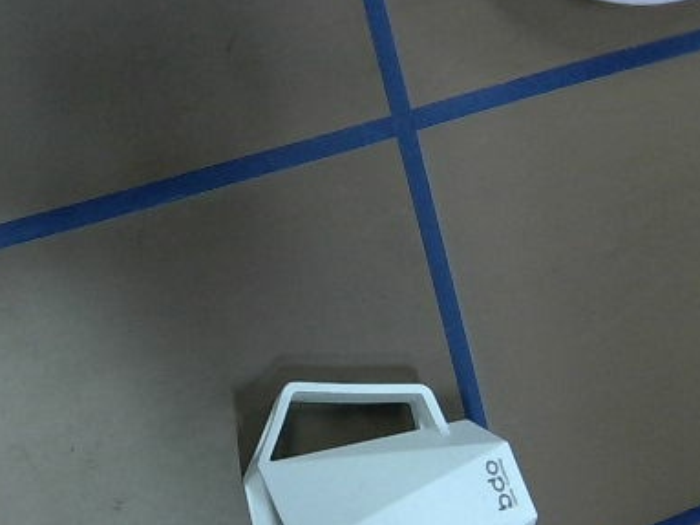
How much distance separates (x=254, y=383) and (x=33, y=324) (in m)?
0.101

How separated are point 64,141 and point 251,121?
0.081 meters

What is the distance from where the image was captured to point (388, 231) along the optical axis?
0.396m

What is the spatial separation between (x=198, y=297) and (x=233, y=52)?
108 mm

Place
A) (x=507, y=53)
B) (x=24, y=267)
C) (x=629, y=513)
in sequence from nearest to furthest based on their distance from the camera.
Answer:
1. (x=24, y=267)
2. (x=507, y=53)
3. (x=629, y=513)

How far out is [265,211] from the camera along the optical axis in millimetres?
378

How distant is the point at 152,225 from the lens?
1.192 ft

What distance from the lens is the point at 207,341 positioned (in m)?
0.374

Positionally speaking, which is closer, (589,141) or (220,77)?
(220,77)

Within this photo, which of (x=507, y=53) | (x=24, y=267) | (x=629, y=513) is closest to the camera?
(x=24, y=267)

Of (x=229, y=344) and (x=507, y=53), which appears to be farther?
(x=507, y=53)

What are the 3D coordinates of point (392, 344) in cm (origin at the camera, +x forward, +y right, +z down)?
(40.1, 2.0, 3.9)

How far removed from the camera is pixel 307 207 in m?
0.384

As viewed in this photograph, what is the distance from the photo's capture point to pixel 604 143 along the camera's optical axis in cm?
42.6

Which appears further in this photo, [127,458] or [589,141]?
[589,141]

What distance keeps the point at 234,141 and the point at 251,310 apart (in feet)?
0.246

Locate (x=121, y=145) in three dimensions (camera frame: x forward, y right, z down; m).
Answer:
(0.357, -0.098, -0.050)

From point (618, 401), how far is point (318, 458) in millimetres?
176

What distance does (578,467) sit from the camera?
0.435 m

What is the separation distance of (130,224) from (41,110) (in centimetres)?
5.9

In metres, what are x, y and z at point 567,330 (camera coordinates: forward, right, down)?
(0.428, 0.107, 0.034)

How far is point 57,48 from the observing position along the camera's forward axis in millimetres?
347

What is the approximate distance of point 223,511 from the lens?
38.1cm
